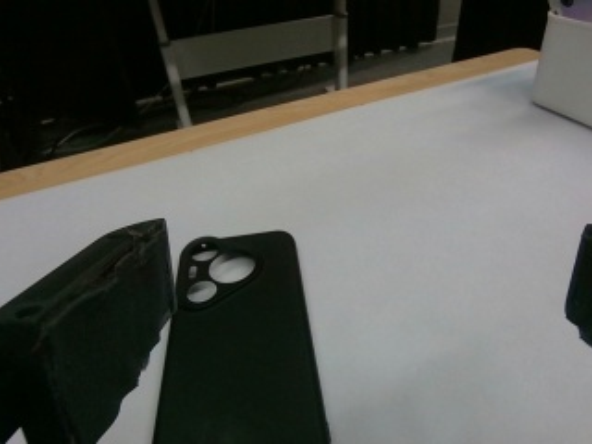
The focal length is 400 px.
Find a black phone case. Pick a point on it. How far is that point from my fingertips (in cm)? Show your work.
Where the fingertips would meet: at (367, 249), depth ~ 11.4 cm
Black phone case: at (241, 393), depth ~ 19.2 cm
Forward = object depth - fingertip depth = 19.2 - 11.4 = 7.8 cm
Right of the fingertips ~ -5.4 cm
Down from the fingertips ~ 7.4 cm
Total distance = sqrt(forward**2 + right**2 + down**2) = sqrt(7.8**2 + (-5.4)**2 + 7.4**2) = 12.0 cm
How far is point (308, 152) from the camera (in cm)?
38.6
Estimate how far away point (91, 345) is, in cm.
6.2
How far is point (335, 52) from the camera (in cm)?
185.2
